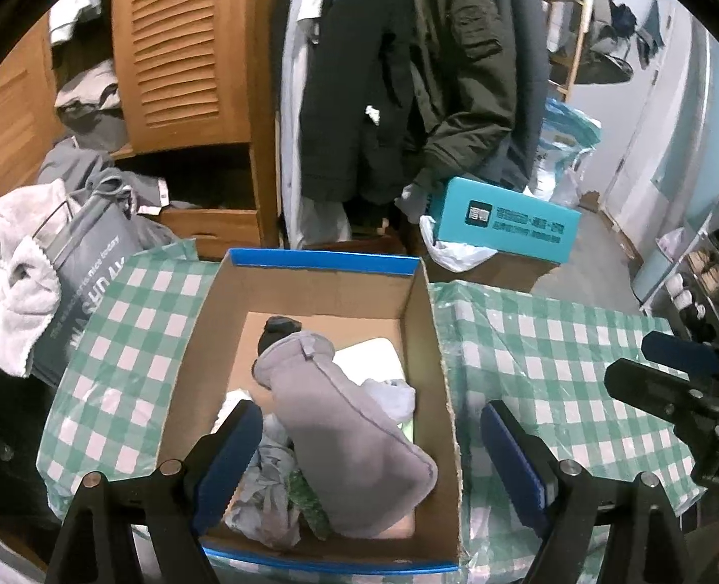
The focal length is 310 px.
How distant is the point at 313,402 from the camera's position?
0.277 m

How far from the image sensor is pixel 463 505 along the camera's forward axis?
0.248 meters

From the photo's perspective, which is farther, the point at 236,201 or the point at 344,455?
the point at 236,201

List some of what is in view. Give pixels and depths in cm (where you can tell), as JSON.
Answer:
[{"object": "teal box", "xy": [504, 219], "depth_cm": 58.5}, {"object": "pale towel", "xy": [6, 290]}, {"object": "wooden wardrobe", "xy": [179, 67]}, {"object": "blue-edged cardboard box", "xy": [433, 341], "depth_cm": 28.0}, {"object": "green checked tablecloth", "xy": [549, 362], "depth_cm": 39.3}, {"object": "grey laundry bag", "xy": [88, 270]}]

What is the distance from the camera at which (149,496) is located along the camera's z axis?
53mm

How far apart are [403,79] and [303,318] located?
48.6 cm

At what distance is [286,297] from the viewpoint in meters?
0.392

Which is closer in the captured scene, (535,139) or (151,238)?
(535,139)

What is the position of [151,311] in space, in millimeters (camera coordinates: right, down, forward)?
(-321, 23, 400)

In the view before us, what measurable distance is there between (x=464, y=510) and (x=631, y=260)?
1.861m

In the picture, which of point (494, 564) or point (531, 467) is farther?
point (494, 564)

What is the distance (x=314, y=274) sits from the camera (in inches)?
14.22

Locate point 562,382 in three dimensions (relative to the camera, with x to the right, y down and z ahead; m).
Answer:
(0.300, 0.129, 0.374)

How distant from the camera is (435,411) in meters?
0.252

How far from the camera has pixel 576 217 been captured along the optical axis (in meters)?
0.576

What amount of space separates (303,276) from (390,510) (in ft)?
0.877

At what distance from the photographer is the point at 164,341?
0.374m

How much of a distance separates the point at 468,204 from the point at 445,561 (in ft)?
1.903
